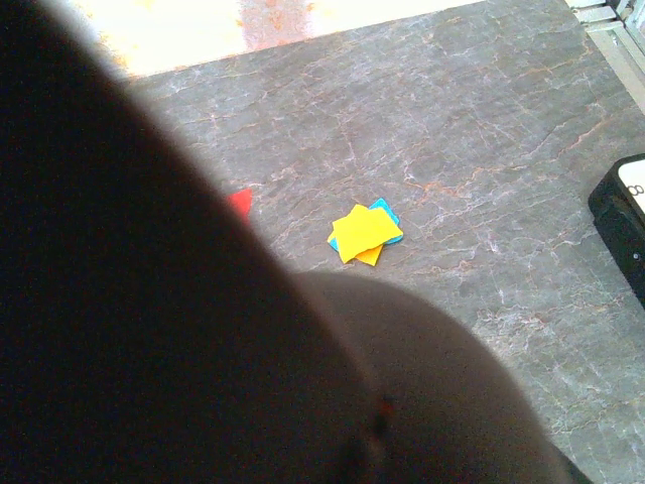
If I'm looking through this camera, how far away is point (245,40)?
505 mm
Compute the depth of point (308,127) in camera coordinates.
428 mm
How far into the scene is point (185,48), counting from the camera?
510 mm
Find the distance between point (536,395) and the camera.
268 mm
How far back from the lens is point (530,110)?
386 mm
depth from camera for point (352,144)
405 mm
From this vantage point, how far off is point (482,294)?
308 mm
